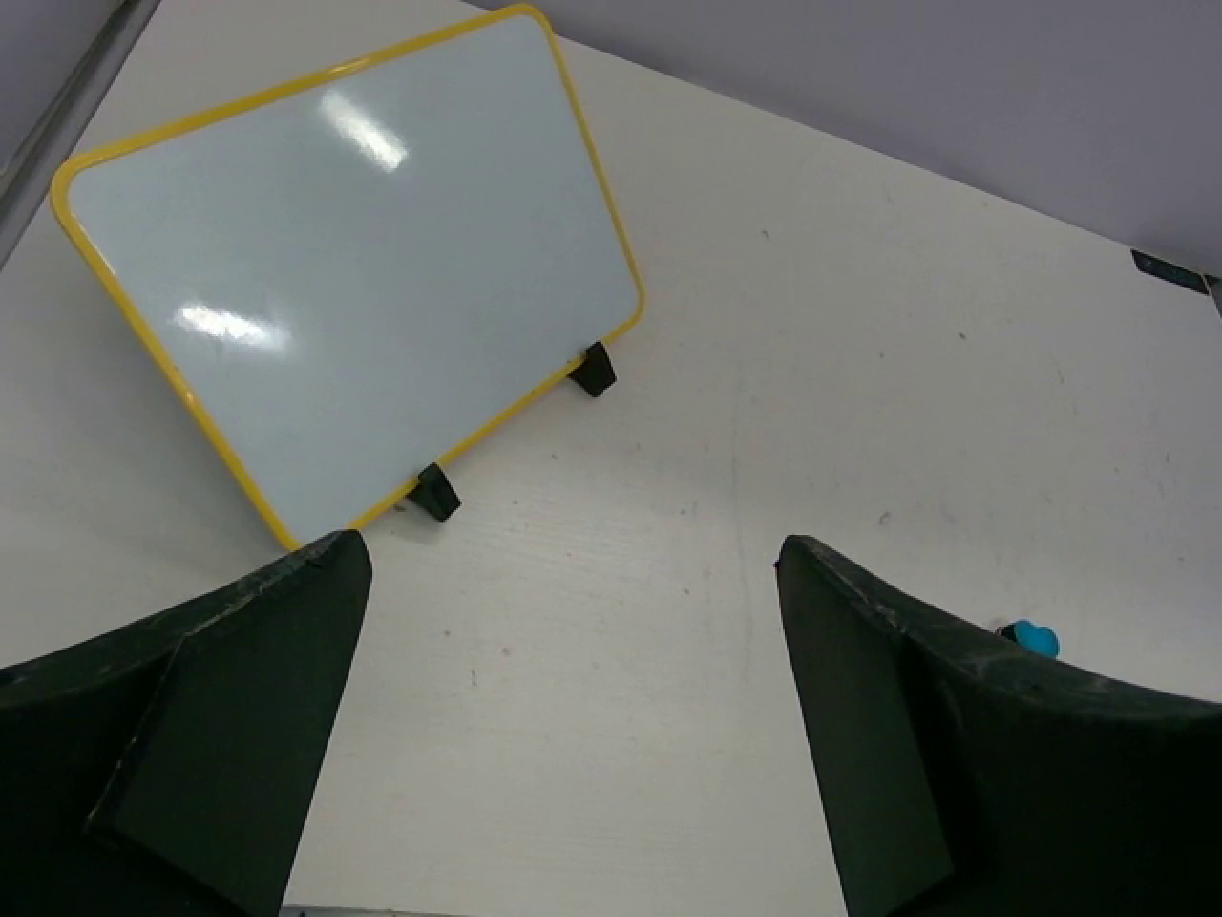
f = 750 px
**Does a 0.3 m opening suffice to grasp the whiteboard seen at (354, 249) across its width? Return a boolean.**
True

